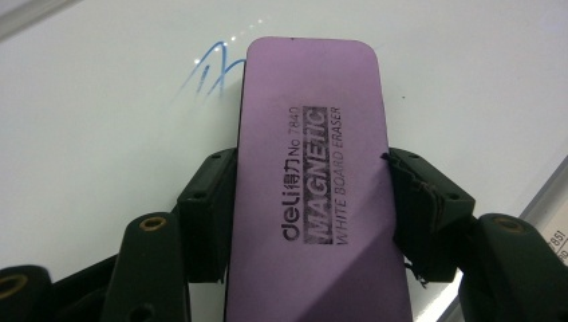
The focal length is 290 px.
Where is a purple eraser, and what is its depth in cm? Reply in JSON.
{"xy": [316, 269], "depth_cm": 7.6}
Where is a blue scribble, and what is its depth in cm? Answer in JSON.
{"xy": [220, 44], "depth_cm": 15.2}
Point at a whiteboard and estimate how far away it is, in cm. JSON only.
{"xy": [117, 117], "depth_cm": 13.6}
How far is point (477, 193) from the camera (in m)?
0.120
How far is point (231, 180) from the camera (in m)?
0.082
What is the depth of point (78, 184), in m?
0.124
